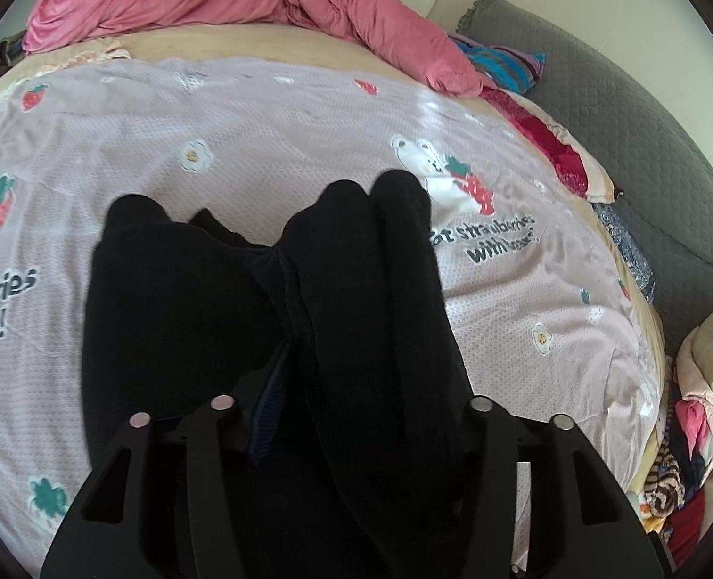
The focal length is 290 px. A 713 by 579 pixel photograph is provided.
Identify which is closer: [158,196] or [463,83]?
[158,196]

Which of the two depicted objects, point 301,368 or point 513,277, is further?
point 513,277

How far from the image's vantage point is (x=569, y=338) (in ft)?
0.874

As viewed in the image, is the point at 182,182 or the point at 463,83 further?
the point at 463,83

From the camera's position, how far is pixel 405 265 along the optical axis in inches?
4.62

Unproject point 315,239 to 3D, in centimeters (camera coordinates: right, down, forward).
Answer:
(-1.9, -2.3, 13.2)

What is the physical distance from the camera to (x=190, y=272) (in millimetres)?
124

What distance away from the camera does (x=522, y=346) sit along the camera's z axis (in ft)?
0.773

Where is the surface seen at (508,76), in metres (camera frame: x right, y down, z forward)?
(0.679, -0.931, 0.891)

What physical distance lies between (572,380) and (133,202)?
0.421 metres

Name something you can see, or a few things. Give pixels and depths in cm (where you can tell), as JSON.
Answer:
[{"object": "pale pink strawberry-print sheet", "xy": [267, 134], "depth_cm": 25.0}, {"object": "small black garment", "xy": [239, 298], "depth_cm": 13.1}, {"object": "grey quilted cushion", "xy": [602, 118]}, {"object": "pink blanket", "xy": [239, 1]}]

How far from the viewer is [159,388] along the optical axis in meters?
0.104

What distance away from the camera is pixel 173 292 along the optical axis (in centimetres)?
11.6

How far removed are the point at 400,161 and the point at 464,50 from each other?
4.169 ft

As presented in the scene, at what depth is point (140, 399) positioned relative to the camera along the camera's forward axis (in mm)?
99

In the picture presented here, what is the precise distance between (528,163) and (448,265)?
0.484 m

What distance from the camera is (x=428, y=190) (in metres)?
0.295
